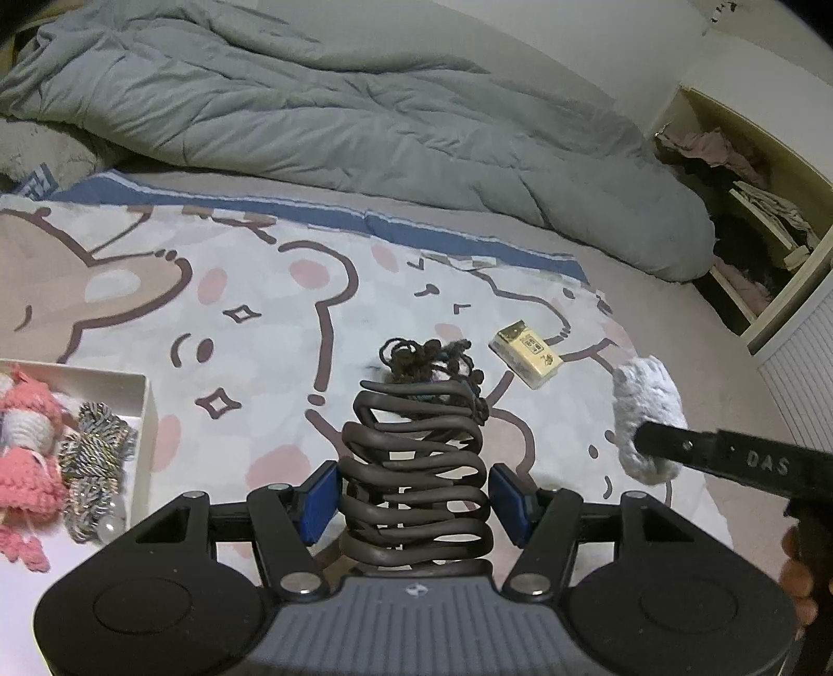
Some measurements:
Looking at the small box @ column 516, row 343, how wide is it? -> Maybe 7.4 centimetres.
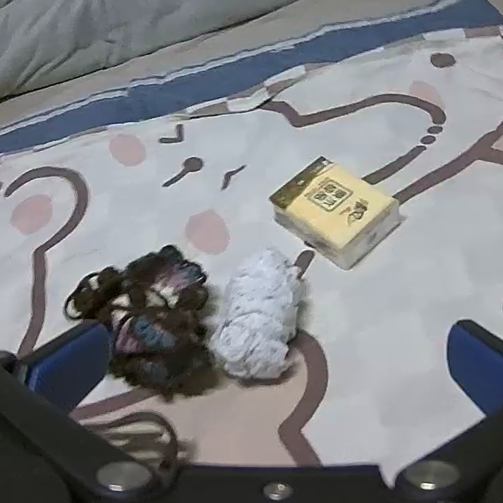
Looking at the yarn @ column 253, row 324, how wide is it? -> Maybe 4.4 centimetres.
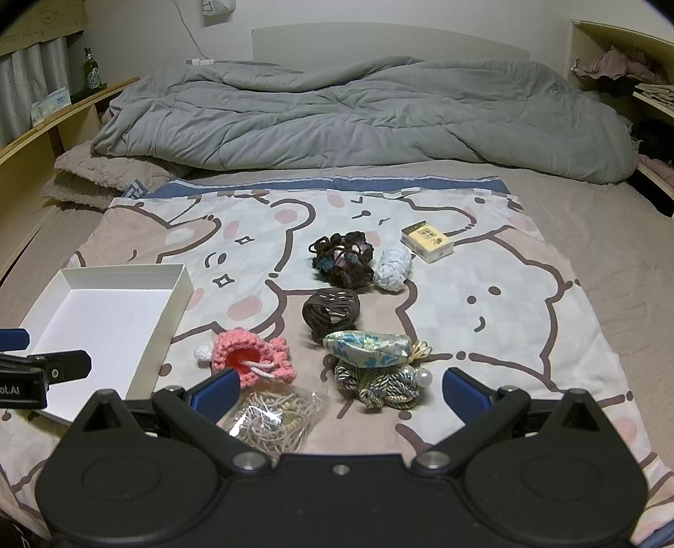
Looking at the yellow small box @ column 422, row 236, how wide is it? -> Maybe 7.6 centimetres.
